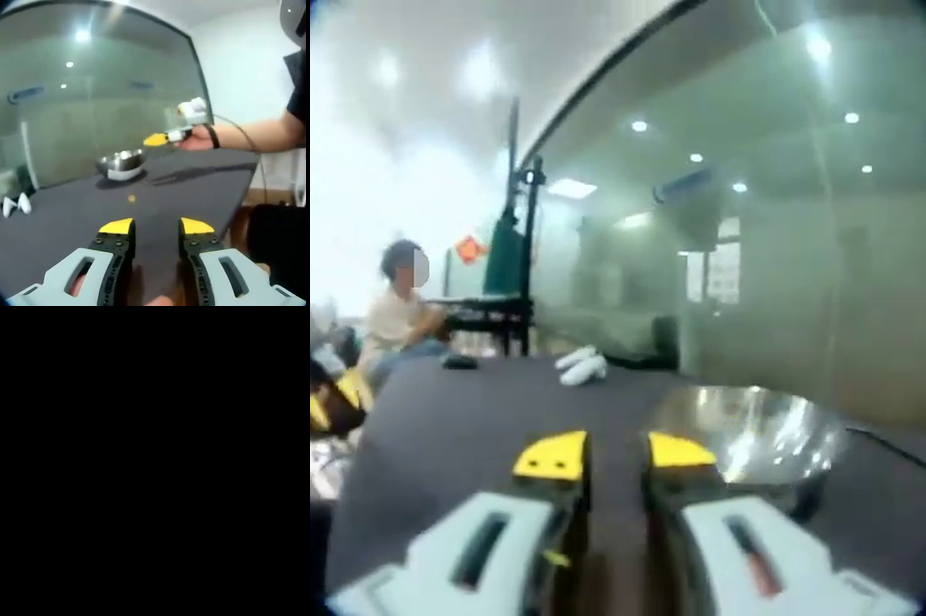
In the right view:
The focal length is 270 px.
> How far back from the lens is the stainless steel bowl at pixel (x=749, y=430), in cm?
25 cm, roughly.
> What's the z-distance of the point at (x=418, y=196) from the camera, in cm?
The point at (x=418, y=196) sits about 286 cm away.
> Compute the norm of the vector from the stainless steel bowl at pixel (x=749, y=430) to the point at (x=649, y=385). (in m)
0.36 m or so.
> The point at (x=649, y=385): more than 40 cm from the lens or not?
yes
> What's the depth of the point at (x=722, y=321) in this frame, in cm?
The depth is 63 cm.
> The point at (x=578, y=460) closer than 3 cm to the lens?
no
